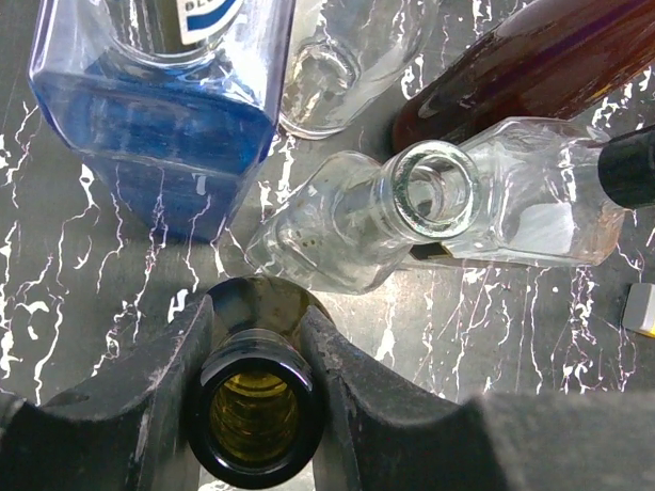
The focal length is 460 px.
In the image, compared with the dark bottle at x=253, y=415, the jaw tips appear higher.
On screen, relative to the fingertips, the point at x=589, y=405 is lower.
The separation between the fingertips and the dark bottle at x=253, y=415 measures 4.1cm.
